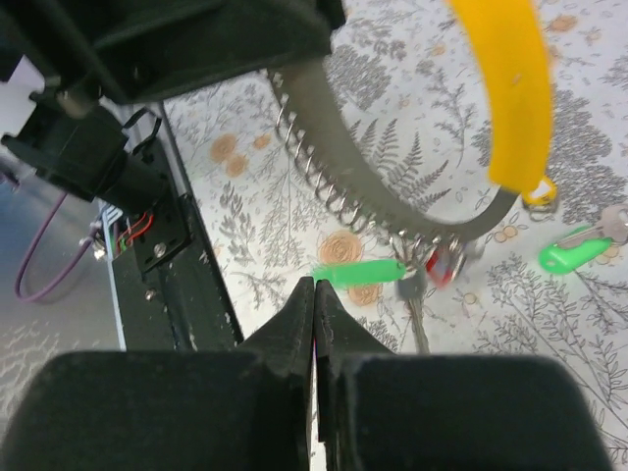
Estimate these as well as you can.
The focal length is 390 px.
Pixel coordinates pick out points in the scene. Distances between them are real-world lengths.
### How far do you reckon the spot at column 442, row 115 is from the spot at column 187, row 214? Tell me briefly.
~28.5cm

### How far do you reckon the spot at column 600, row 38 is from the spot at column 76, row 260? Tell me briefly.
~58.7cm

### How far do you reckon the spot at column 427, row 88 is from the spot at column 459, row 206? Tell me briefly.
~13.1cm

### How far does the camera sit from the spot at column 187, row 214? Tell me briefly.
43.3cm from the camera.

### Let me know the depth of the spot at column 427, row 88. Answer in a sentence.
That's 36.2cm.

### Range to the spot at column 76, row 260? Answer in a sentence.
It's 47.4cm away.

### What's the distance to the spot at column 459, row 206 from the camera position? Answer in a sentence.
It's 30.4cm away.

